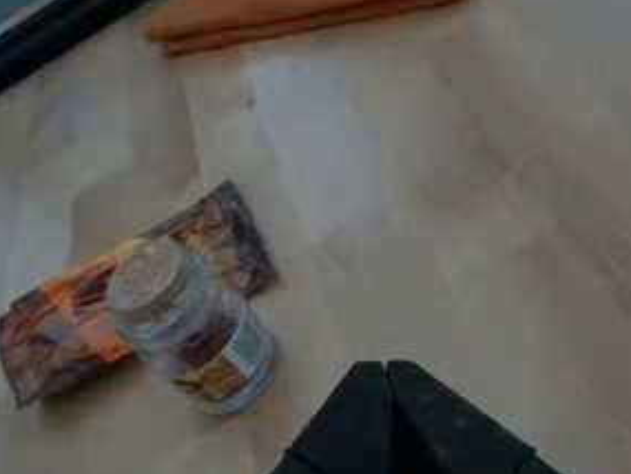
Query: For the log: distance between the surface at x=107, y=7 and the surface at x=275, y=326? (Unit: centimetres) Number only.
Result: 41.5
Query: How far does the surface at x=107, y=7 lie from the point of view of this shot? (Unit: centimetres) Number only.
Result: 59.7
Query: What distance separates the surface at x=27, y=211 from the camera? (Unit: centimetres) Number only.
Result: 44.9
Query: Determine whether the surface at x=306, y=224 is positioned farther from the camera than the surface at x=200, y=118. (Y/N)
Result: N
